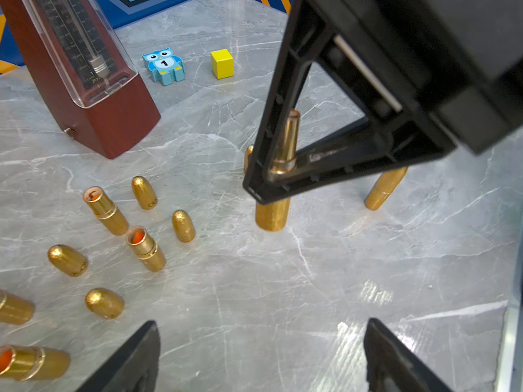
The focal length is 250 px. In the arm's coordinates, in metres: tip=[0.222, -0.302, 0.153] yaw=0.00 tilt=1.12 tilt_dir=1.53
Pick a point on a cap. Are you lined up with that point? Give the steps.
Cap: pixel (288, 145)
Spot straight below the gripper: (250, 364)
Offset right in the image ≈ 0.009 m
Offset up in the image ≈ 0.066 m
Image right, in the arm's axes = (cos(yaw), sin(yaw)) = (cos(0.00), sin(0.00)) = (1.000, 0.000)
Image up, in the arm's axes = (-sin(yaw), cos(yaw)) = (0.000, 1.000)
Move = offset right × image right + offset up × image up = 0.009 × (1.000, 0.000) + 0.066 × (0.000, 1.000) = (0.009, 0.066) m
Target = tip + move = (0.222, -0.302) + (0.009, 0.066) = (0.231, -0.236) m
Length of the move = √(0.009² + 0.066²) = 0.067 m
Lined up (within 0.02 m)? 0.067 ≥ 0.02, so no
